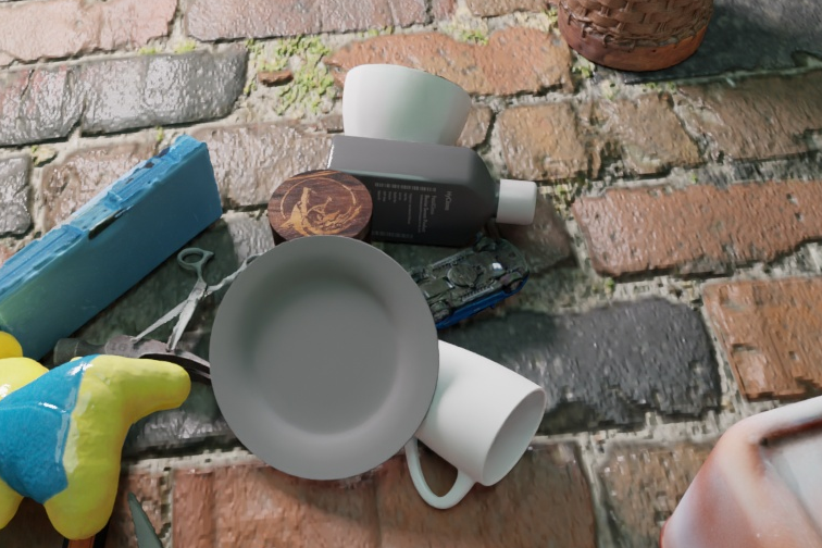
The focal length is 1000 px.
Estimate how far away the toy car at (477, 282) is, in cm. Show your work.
Edge pixels: (427, 303), (523, 254)
Real span across the view ≈ 8.7 cm
Apparent span = √((523 − 427)² + (303 − 254)²) = 108 px
Depth = focal length × real span ÷ apparent span = 1000 × 8.7 ÷ 108 = 80.6 cm
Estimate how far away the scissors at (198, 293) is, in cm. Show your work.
Edge pixels: (133, 342), (260, 254)
Real span across the view ≈ 12.7 cm
Apparent span = √((260 − 133)² + (342 − 254)²) = 155 px
Depth = focal length × real span ÷ apparent span = 1000 × 12.7 ÷ 155 = 81.9 cm
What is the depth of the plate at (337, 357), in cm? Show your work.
Edge pixels: (323, 236), (323, 480)
Real span across the view ≈ 18.0 cm
Apparent span = 480 − 236 = 244 px
Depth = focal length × real span ÷ apparent span = 1000 × 18.0 ÷ 244 = 73.8 cm
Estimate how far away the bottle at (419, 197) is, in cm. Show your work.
Edge pixels: (327, 167), (537, 188)
Real span across the view ≈ 17.9 cm
Apparent span = √((537 − 327)² + (188 − 167)²) = 211 px
Depth = focal length × real span ÷ apparent span = 1000 × 17.9 ÷ 211 = 84.8 cm
